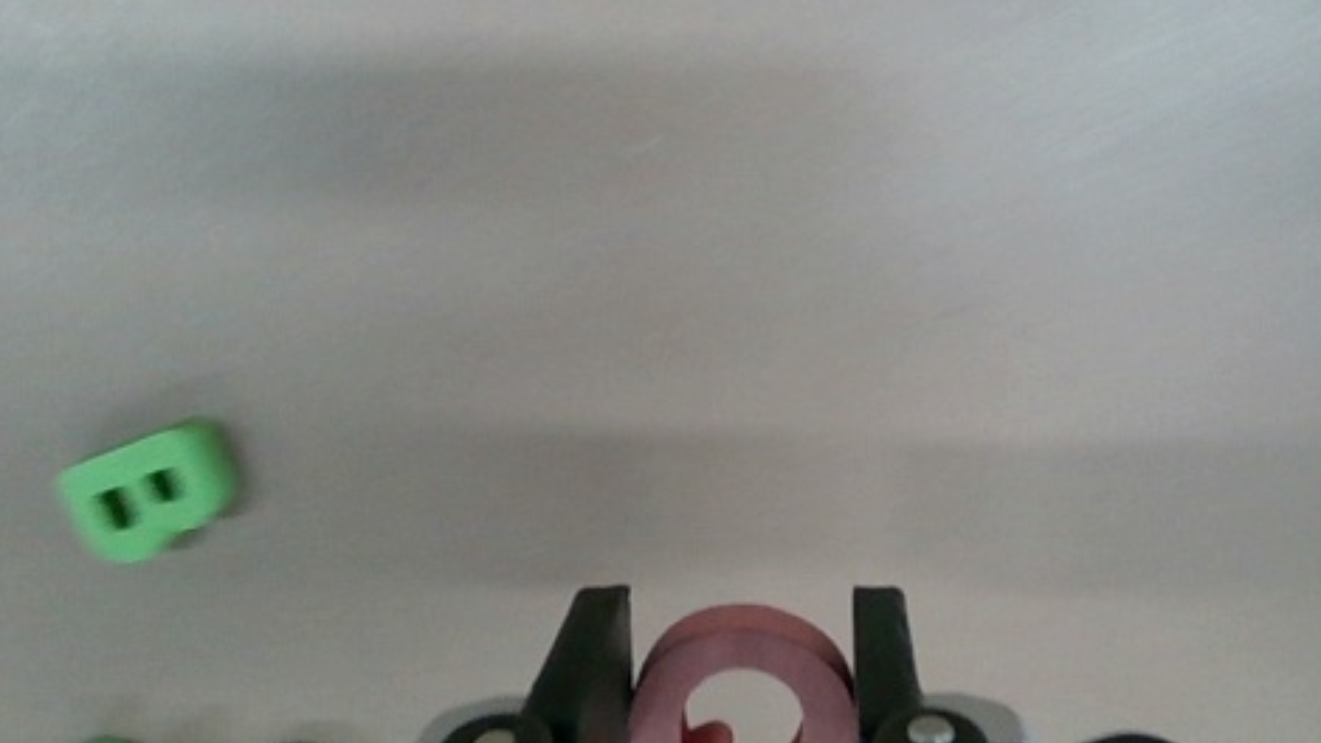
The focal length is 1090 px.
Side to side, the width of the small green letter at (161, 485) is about 0.9 in.
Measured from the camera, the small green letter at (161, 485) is 9.1 in away.
